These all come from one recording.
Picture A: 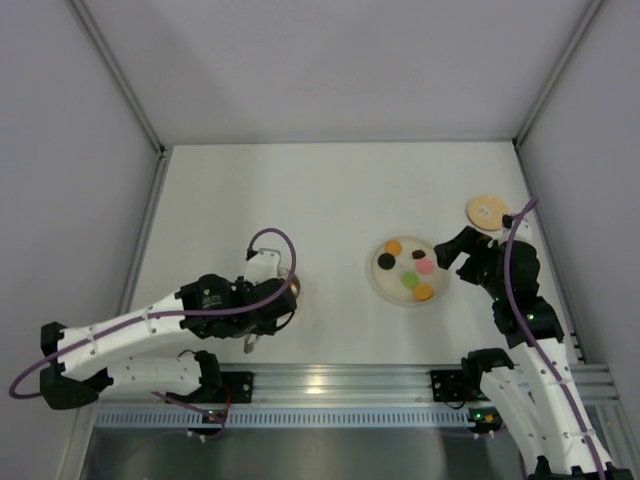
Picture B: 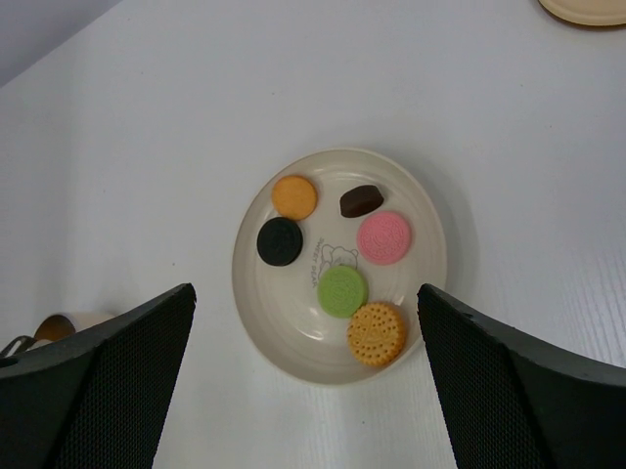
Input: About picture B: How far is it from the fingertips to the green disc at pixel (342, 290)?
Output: around 17.4 cm
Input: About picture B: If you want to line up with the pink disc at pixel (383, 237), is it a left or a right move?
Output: right
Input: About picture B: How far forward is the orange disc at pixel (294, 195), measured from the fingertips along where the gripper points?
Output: around 17.5 cm
